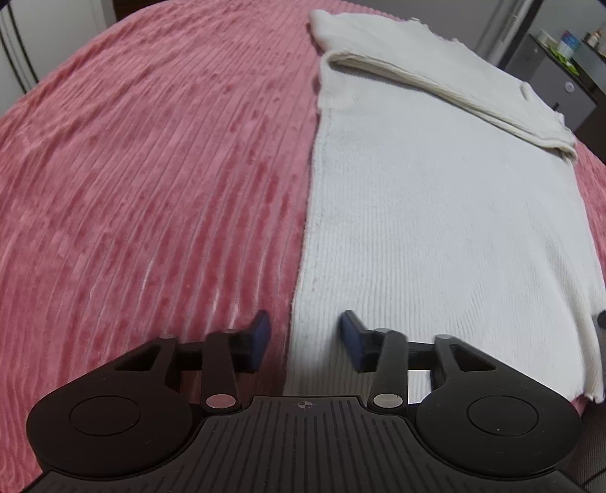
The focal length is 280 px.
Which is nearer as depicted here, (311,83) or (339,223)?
(339,223)

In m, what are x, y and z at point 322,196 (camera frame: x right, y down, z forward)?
(0.013, -0.039, 0.191)

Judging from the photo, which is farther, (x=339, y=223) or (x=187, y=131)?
(x=187, y=131)

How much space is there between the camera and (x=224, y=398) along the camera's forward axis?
2.50 inches

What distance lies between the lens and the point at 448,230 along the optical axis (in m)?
0.191

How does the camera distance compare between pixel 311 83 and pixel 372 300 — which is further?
pixel 311 83

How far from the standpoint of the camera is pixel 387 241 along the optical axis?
0.181 metres

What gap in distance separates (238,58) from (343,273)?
0.261 m

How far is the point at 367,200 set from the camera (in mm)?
193

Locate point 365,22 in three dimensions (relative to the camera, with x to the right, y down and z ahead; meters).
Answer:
(0.092, -0.343, 0.312)

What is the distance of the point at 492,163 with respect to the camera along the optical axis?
23.2 cm

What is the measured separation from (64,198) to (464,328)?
0.314 m

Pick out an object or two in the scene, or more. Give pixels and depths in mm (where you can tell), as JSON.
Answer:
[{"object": "dark cabinet", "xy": [550, 77]}, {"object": "white sweater", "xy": [436, 212], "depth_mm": 196}, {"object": "pink bedspread", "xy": [133, 182], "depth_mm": 184}]

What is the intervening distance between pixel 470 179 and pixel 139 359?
267mm

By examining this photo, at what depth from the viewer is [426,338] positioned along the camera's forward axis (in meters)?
0.156

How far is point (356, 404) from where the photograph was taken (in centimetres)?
6.1

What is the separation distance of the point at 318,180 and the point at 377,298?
91mm

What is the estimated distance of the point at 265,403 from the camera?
2.43 inches
